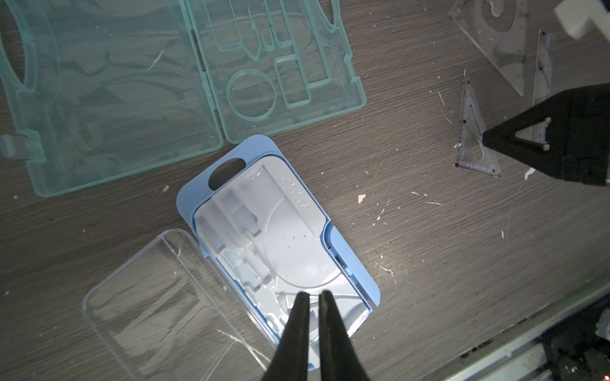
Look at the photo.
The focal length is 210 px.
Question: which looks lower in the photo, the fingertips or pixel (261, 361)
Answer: Pixel (261, 361).

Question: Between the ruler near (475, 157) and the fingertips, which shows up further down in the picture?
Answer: The fingertips.

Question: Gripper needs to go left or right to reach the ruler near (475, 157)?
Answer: Right.

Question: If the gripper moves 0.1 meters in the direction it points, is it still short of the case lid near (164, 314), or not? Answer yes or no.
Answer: No.

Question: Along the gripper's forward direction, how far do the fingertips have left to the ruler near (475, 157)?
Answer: Approx. 0.184 meters.

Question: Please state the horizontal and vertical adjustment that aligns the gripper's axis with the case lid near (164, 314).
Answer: 0.129 meters left and 0.095 meters down.

